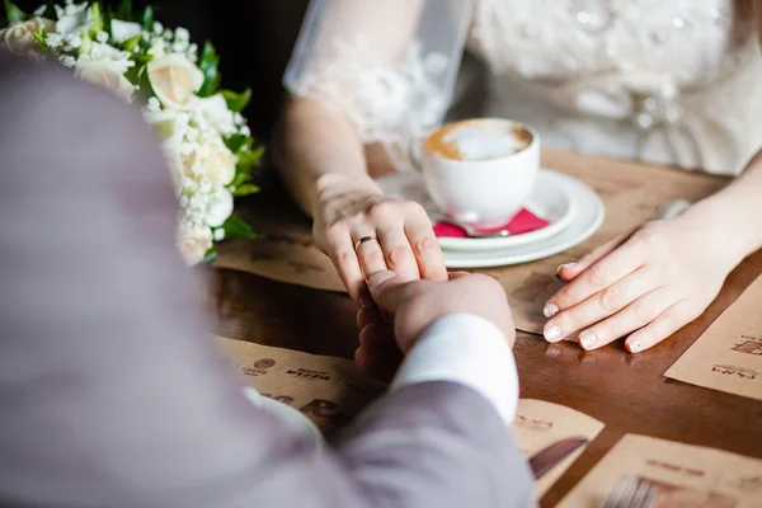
Measured in 3D, the distance from the white saucer @ 537,205 to the white shirt cuff @ 465,361 is 36.3 centimeters.
In camera coordinates, the white coffee cup @ 483,175 has a depth of 106.7 centimeters.
Of the white shirt cuff @ 465,361 and the pink napkin @ 512,225, the camera is farther from the pink napkin.
By my estimate, the white saucer @ 537,205 is 116.1 centimeters from the camera.
The pink napkin @ 512,225 and the white coffee cup @ 483,175 are 6.6 centimeters apart.
The 3D distance between point 41,125 and point 351,238 comes to 35.6 centimeters.
Looking through the camera, point 60,302 is about 70.0 centimeters away.
